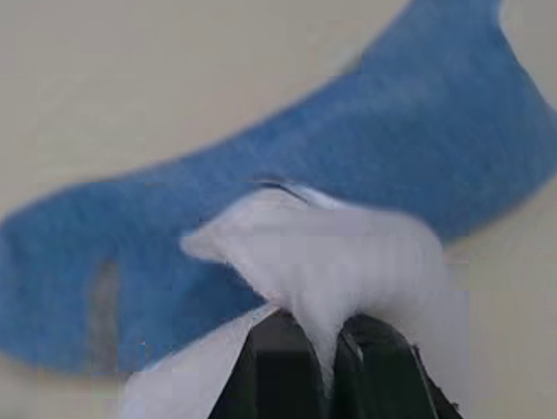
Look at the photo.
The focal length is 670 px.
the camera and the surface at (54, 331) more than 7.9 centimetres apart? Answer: Yes.
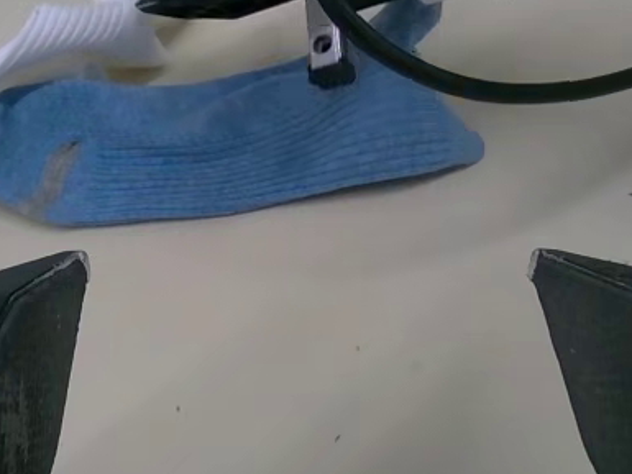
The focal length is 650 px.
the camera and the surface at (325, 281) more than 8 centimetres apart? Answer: Yes.
